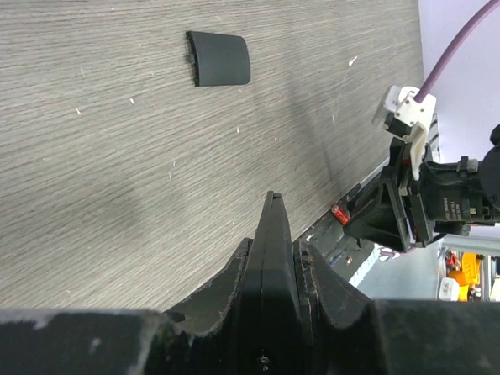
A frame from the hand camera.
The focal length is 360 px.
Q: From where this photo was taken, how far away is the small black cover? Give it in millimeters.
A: 276 millimeters.
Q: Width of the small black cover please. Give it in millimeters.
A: 38 millimeters.
